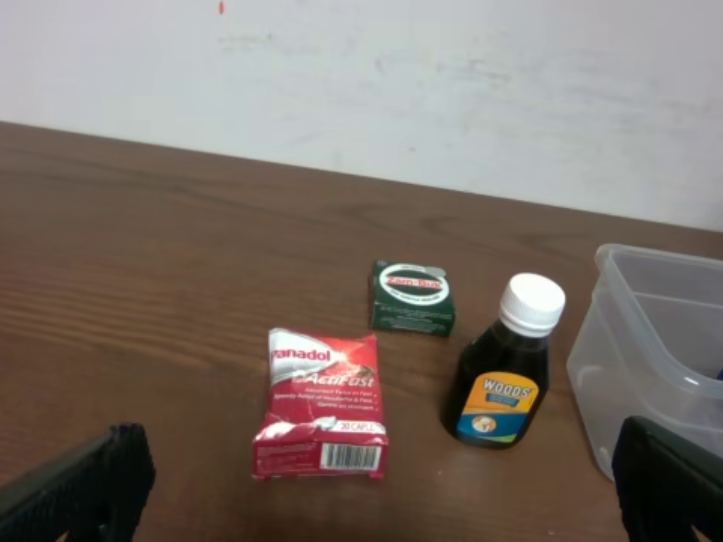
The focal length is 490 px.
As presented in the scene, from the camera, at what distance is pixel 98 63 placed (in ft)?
1.851

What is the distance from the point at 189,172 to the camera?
0.567 metres

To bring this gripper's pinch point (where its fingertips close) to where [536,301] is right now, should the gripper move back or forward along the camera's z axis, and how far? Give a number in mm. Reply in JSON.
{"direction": "forward", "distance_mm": 142}

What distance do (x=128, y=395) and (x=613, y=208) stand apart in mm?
575

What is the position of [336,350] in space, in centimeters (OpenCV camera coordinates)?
(-1.5, 4.8, 29.8)

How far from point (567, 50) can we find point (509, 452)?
42.4 cm

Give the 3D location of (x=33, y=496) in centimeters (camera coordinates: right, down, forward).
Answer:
(-4.4, 3.0, 6.6)

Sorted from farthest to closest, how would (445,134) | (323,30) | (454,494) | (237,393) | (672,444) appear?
(445,134), (323,30), (237,393), (454,494), (672,444)

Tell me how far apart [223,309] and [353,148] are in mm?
297

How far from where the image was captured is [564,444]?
0.305m

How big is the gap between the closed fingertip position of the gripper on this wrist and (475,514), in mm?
200

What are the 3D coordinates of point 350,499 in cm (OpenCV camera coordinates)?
(-0.6, 12.1, 25.9)

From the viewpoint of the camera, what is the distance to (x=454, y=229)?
530 mm

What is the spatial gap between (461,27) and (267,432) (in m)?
0.449

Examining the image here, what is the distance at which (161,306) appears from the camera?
1.211ft

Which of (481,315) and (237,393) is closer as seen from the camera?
(237,393)

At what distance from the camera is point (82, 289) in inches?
14.69

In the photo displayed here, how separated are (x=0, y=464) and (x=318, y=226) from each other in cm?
31.7

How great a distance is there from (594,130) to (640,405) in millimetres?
402

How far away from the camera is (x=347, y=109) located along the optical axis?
0.565m

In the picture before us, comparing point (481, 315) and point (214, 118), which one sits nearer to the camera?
point (481, 315)

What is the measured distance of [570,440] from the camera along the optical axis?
30.8cm

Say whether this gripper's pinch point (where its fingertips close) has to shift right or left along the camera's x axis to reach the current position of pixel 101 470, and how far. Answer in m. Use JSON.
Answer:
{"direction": "left", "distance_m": 0.044}

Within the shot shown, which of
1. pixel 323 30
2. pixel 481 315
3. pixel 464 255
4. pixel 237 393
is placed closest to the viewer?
pixel 237 393

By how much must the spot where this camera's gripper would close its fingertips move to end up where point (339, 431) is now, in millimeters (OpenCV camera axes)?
(-12, 48, 155)

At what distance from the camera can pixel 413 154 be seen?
23.19 inches

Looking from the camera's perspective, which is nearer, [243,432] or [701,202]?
[243,432]
